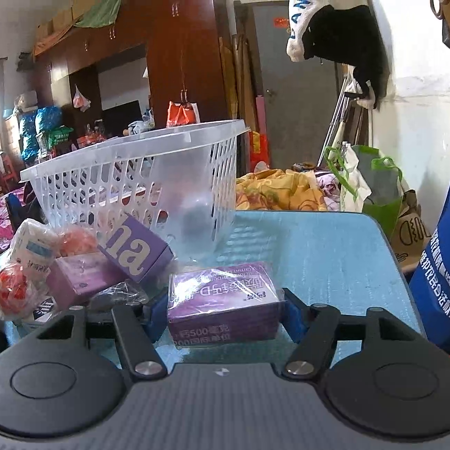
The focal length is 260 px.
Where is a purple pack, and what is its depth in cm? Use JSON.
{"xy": [232, 303], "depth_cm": 11.1}
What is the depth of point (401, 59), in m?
0.67
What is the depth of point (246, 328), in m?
0.11
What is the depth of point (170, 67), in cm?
210.9
